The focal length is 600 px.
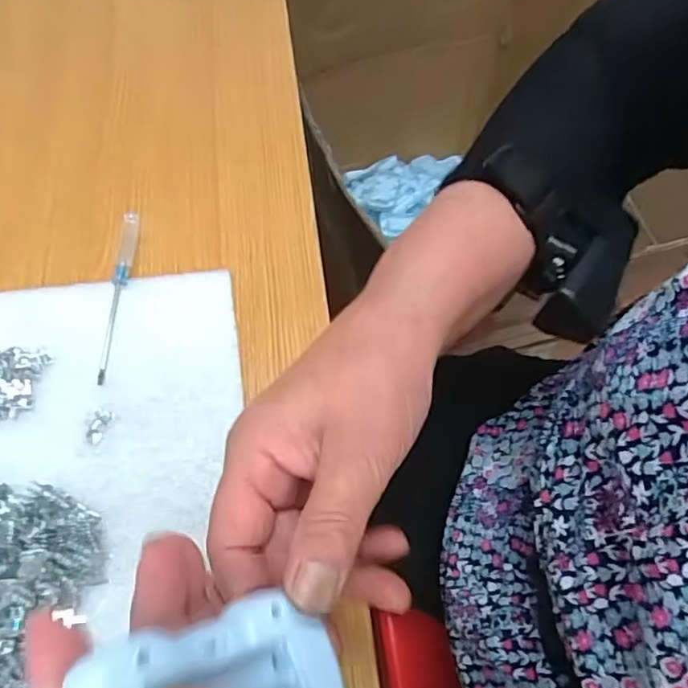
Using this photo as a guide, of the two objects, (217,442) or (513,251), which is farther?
(217,442)

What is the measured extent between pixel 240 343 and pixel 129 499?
0.367ft

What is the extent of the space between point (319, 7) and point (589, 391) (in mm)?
979

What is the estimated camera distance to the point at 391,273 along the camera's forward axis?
0.259 metres

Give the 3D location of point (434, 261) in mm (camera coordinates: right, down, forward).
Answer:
(39, -35, 264)

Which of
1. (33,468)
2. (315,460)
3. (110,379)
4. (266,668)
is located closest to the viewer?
(266,668)

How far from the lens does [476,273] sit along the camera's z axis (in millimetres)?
274

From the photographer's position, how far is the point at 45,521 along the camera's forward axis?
11.30 inches

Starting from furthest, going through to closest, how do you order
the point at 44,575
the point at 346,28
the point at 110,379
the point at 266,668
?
the point at 346,28 → the point at 110,379 → the point at 44,575 → the point at 266,668

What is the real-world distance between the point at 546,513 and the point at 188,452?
0.192 metres

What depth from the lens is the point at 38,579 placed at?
0.875 ft

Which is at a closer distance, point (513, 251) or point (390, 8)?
point (513, 251)

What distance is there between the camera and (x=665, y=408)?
0.768ft

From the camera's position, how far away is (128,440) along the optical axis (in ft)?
1.063

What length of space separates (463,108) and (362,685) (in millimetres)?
1358

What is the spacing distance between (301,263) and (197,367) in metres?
0.100

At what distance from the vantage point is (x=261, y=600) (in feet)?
0.650

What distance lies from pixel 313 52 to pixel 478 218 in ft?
3.239

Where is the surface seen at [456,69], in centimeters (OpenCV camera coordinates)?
(23.5, -57.6, 131.8)

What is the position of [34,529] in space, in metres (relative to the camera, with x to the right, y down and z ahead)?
(-0.155, 0.093, 0.284)

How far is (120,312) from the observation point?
36.5cm

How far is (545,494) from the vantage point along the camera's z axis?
0.996 feet

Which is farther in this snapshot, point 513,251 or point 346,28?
point 346,28
